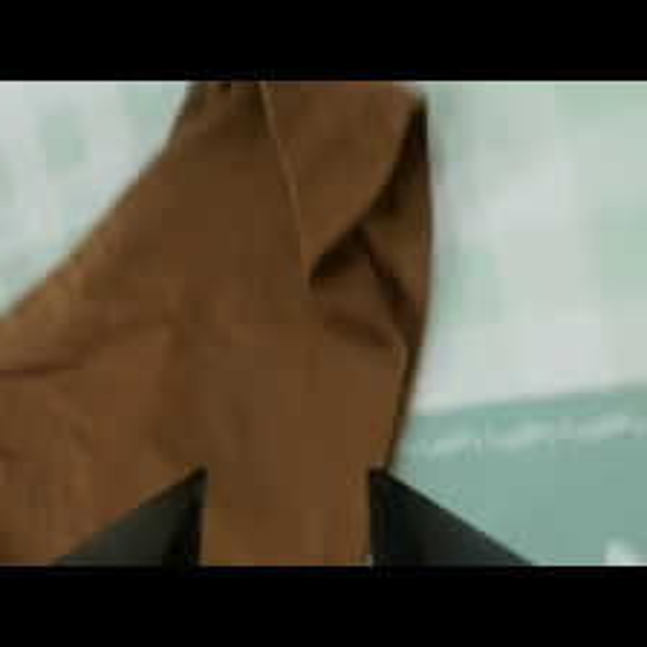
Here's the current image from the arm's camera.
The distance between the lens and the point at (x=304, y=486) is 0.37 meters.
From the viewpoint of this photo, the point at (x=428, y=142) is 0.32 meters away.
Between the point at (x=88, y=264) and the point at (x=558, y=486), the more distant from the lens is the point at (x=88, y=264).
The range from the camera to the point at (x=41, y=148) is 0.45 meters.
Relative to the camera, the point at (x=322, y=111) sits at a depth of 0.32 meters.
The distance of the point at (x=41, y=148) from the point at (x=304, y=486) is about 0.29 meters.
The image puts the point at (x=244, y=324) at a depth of 0.38 meters.
